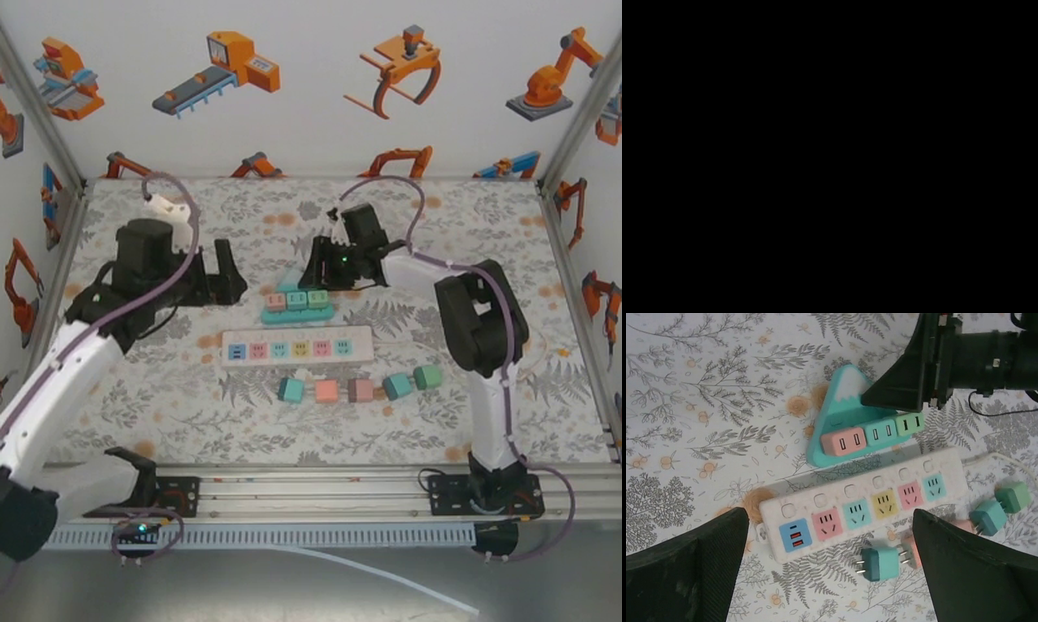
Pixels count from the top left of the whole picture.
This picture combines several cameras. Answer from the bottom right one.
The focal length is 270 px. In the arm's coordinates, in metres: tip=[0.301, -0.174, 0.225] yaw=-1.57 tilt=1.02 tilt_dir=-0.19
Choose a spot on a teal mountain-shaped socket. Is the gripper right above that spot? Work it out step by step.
Teal mountain-shaped socket: at (843, 399)
Spot straight below the gripper: (783, 512)
Offset right in the picture ≈ 0.068 m
Offset up in the picture ≈ 0.142 m
Picture right, in the arm's axes = (cos(yaw), sin(yaw)) = (cos(-1.57), sin(-1.57)) = (0.001, -1.000)
Picture up, in the arm's axes = (-sin(yaw), cos(yaw)) = (1.000, 0.001)
Move = offset right * picture right + offset up * picture up = 0.068 * (0.001, -1.000) + 0.142 * (1.000, 0.001) = (0.142, -0.068) m
New position = tip + move = (0.301, -0.174) + (0.142, -0.068) = (0.443, -0.242) m
Distance to move = sqrt(0.142^2 + (-0.068)^2) = 0.157 m
Lined up (within 0.02 m)? 0.157 >= 0.02, so no
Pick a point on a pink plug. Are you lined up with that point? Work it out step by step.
Pink plug: at (843, 441)
Spot straight below the gripper: (783, 512)
Offset right in the picture ≈ 0.057 m
Offset up in the picture ≈ 0.078 m
Picture right, in the arm's axes = (cos(yaw), sin(yaw)) = (cos(-1.57), sin(-1.57)) = (0.001, -1.000)
Picture up, in the arm's axes = (-sin(yaw), cos(yaw)) = (1.000, 0.001)
Move = offset right * picture right + offset up * picture up = 0.057 * (0.001, -1.000) + 0.078 * (1.000, 0.001) = (0.078, -0.057) m
New position = tip + move = (0.301, -0.174) + (0.078, -0.057) = (0.379, -0.231) m
Distance to move = sqrt(0.078^2 + (-0.057)^2) = 0.097 m
Lined up (within 0.02 m)? 0.097 >= 0.02, so no
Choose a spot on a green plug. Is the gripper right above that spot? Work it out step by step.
Green plug: at (911, 424)
Spot straight below the gripper: (783, 512)
Offset right in the picture ≈ 0.144 m
Offset up in the picture ≈ 0.106 m
Picture right, in the arm's axes = (cos(yaw), sin(yaw)) = (cos(-1.57), sin(-1.57)) = (0.001, -1.000)
Picture up, in the arm's axes = (-sin(yaw), cos(yaw)) = (1.000, 0.001)
Move = offset right * picture right + offset up * picture up = 0.144 * (0.001, -1.000) + 0.106 * (1.000, 0.001) = (0.106, -0.144) m
New position = tip + move = (0.301, -0.174) + (0.106, -0.144) = (0.407, -0.318) m
Distance to move = sqrt(0.106^2 + (-0.144)^2) = 0.179 m
Lined up (within 0.02 m)? 0.179 >= 0.02, so no
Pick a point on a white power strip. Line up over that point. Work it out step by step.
White power strip: at (864, 506)
Spot straight below the gripper: (783, 512)
Offset right in the picture ≈ 0.106 m
Offset up in the picture ≈ 0.007 m
Picture right, in the arm's axes = (cos(yaw), sin(yaw)) = (cos(-1.57), sin(-1.57)) = (0.001, -1.000)
Picture up, in the arm's axes = (-sin(yaw), cos(yaw)) = (1.000, 0.001)
Move = offset right * picture right + offset up * picture up = 0.106 * (0.001, -1.000) + 0.007 * (1.000, 0.001) = (0.007, -0.106) m
New position = tip + move = (0.301, -0.174) + (0.007, -0.106) = (0.308, -0.280) m
Distance to move = sqrt(0.007^2 + (-0.106)^2) = 0.106 m
Lined up before the move (within 0.02 m)? 0.106 >= 0.02, so no
